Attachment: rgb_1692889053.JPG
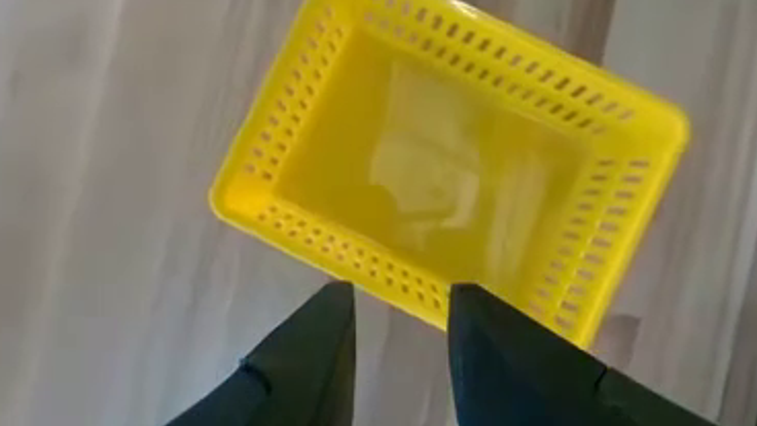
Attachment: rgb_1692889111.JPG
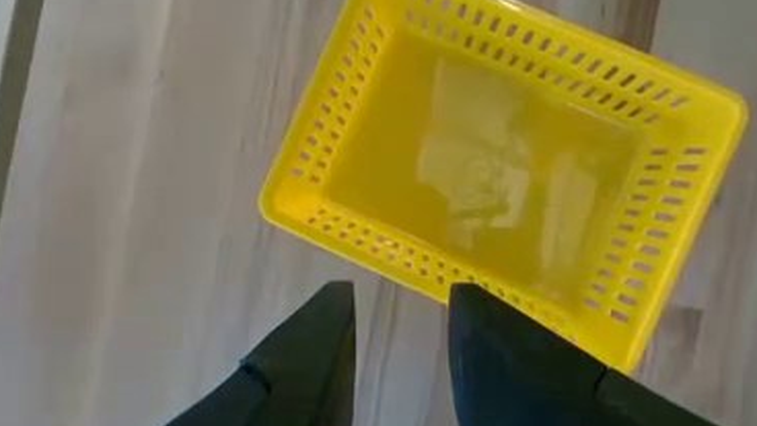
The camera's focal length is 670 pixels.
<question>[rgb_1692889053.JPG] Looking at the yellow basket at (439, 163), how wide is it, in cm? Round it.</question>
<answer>15 cm</answer>
